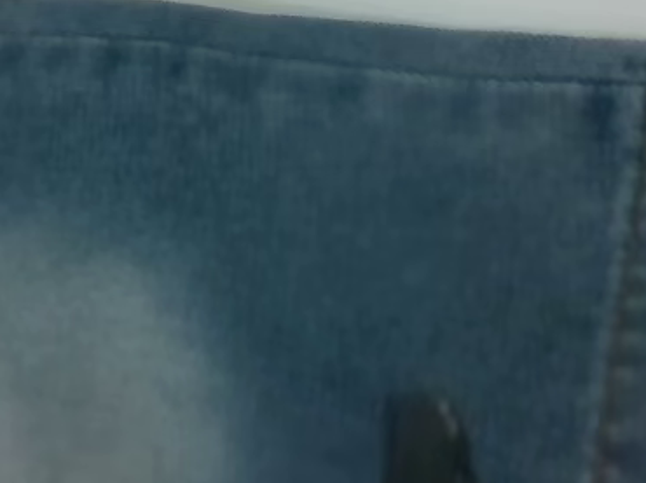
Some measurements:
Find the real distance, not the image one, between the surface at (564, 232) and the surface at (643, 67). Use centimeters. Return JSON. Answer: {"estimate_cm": 4.7}
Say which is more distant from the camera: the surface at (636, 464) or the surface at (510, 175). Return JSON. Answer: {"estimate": "surface at (510, 175)"}
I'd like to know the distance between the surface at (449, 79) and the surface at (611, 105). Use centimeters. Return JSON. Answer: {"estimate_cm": 4.1}
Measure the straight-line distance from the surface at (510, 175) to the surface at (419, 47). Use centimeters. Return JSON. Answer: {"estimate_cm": 4.9}
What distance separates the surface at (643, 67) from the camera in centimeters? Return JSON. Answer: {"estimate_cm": 25.6}
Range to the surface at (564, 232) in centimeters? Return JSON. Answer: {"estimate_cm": 24.4}
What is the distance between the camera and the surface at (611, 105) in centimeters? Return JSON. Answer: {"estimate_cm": 25.5}
